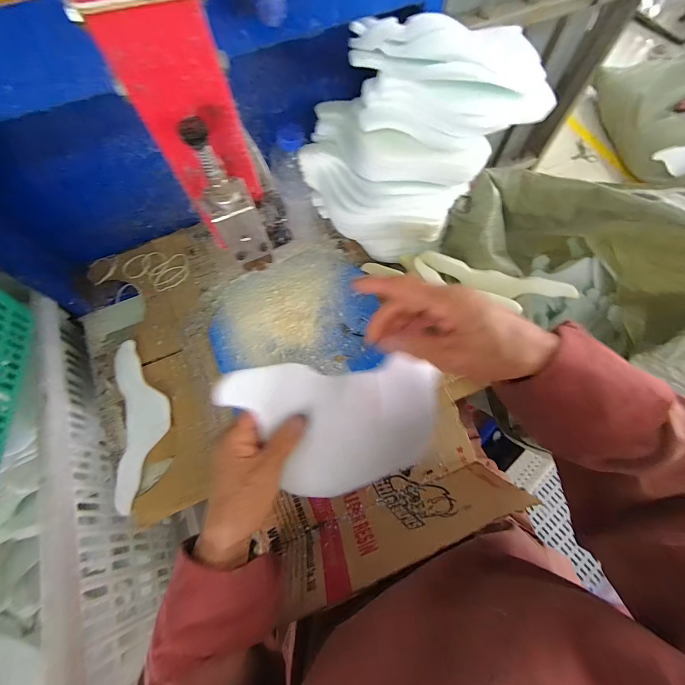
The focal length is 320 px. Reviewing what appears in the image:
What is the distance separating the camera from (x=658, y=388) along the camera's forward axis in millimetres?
240

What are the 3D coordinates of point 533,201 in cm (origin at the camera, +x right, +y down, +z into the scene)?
(31.4, -23.2, 52.9)

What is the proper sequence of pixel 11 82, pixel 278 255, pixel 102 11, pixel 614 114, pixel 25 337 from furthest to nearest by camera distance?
1. pixel 614 114
2. pixel 278 255
3. pixel 25 337
4. pixel 11 82
5. pixel 102 11

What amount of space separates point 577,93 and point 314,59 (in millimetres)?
732

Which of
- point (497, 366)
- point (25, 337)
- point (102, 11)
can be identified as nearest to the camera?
point (102, 11)

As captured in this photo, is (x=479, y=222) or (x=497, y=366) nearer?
(x=497, y=366)

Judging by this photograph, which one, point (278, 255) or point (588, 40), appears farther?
point (588, 40)

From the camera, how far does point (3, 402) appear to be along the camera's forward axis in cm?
39.2

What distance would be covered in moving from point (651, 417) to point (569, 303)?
0.68m

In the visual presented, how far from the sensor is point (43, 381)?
1.462 ft

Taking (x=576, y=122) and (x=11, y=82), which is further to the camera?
(x=576, y=122)

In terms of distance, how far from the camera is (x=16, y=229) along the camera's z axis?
0.46 metres

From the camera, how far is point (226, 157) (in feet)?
0.82

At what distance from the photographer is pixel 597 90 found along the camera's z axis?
1.57 meters

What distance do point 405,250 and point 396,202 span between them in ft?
0.35

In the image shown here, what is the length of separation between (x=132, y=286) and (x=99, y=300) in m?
0.07

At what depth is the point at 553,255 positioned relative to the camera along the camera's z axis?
965 mm

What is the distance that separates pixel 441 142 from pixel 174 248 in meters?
0.50

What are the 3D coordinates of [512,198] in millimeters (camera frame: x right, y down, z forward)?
(282, -238, 534)

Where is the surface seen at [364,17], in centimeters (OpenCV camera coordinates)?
(2.5, -37.8, 37.3)

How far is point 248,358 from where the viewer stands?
21.10 inches

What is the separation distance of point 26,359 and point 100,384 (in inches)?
4.91

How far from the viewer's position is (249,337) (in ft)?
1.80
